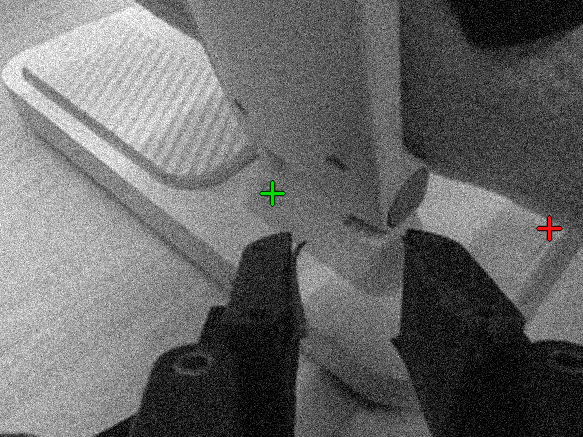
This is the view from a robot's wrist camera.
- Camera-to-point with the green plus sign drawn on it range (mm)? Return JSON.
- {"answer_mm": 123}
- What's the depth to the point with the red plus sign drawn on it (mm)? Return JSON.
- {"answer_mm": 130}
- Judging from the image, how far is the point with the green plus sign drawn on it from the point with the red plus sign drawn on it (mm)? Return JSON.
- {"answer_mm": 69}
